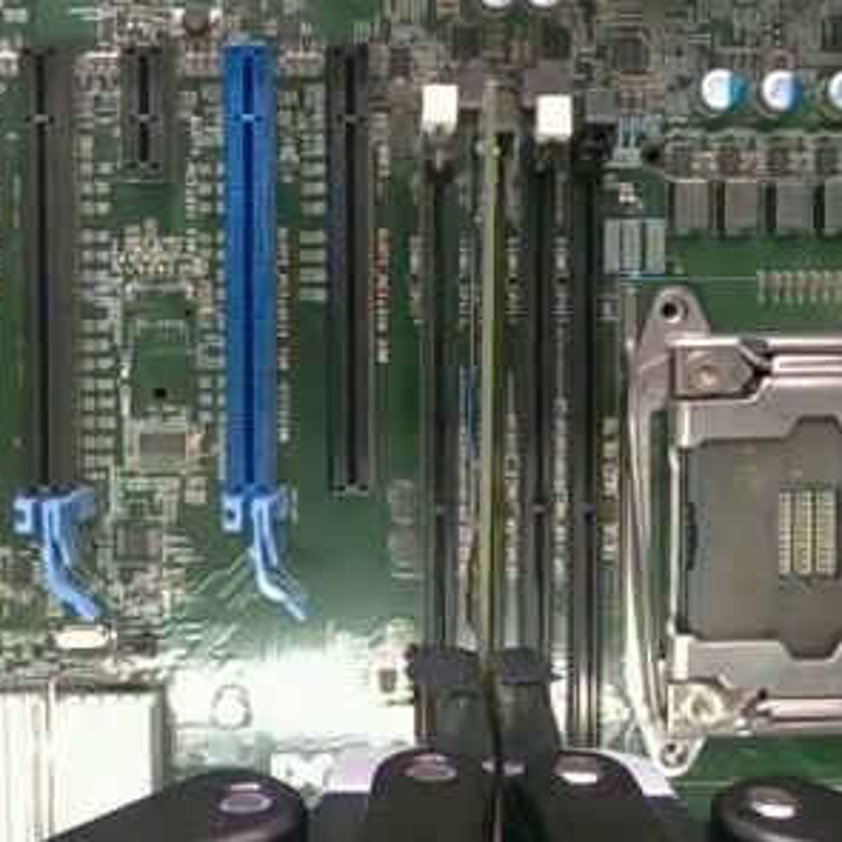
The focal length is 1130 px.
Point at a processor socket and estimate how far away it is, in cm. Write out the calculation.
Position in the image: (809, 523)
Edge pixels: (814, 338), (814, 732)
Size in the image = 732 - 338 = 394 px
Physical size: about 8.3 cm
Depth = focal length * physical size / size in the image = 1130 * 8.3 / 394 = 23.8 cm
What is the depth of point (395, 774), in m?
0.107
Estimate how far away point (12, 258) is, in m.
0.233
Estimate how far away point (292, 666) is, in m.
0.237
